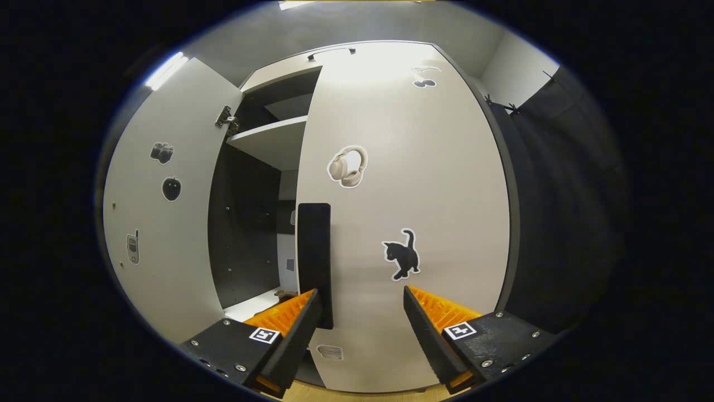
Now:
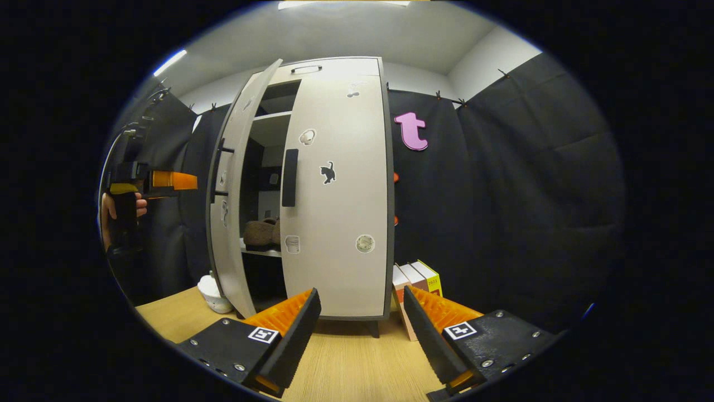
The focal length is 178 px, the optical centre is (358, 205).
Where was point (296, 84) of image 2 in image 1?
[315, 73]
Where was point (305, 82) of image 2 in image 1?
[330, 69]
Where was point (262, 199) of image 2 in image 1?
[282, 244]
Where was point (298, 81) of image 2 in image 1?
[317, 69]
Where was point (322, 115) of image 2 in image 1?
[375, 118]
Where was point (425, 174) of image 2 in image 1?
hidden
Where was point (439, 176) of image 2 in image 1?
hidden
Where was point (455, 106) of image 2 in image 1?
[508, 112]
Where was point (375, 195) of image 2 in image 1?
[486, 289]
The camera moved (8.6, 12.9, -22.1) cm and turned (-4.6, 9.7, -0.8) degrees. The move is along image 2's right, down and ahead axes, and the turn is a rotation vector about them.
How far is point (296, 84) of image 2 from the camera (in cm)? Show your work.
Match in image 1: (315, 73)
Lens distortion: too large to triangulate
Depth by eye ~ 46.1 cm
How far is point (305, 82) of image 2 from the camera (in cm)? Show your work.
Match in image 1: (330, 69)
Lens distortion: too large to triangulate
Depth by eye ~ 42.5 cm
